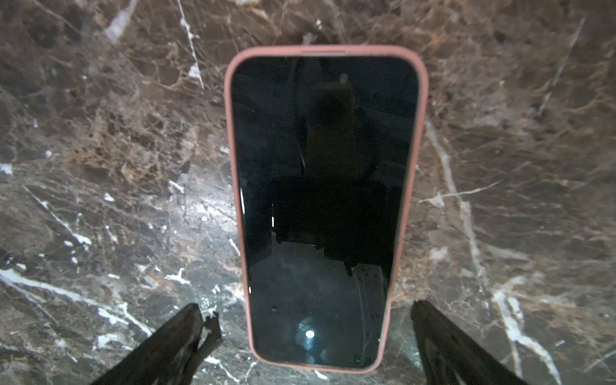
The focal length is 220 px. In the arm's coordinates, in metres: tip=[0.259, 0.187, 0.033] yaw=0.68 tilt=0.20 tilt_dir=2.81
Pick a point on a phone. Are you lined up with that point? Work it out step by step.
Phone: pixel (326, 107)
Where the gripper would land: (308, 288)
Gap right in the picture ≈ 0.007 m
Gap up in the picture ≈ 0.080 m
Picture right, in the arm's axes = (cos(yaw), sin(yaw)) = (cos(0.68), sin(0.68)) = (0.778, 0.629)
Picture up, in the arm's axes = (-sin(yaw), cos(yaw)) = (-0.629, 0.778)
Move = gap right * picture right + gap up * picture up = 0.007 * (0.778, 0.629) + 0.080 * (-0.629, 0.778) = (-0.045, 0.067) m
Goal = tip + move = (0.259, 0.187) + (-0.045, 0.067) = (0.214, 0.254) m
Length of the move = sqrt((-0.045)^2 + 0.067^2) = 0.081 m
Lined up (within 0.02 m)? 0.081 >= 0.02, so no
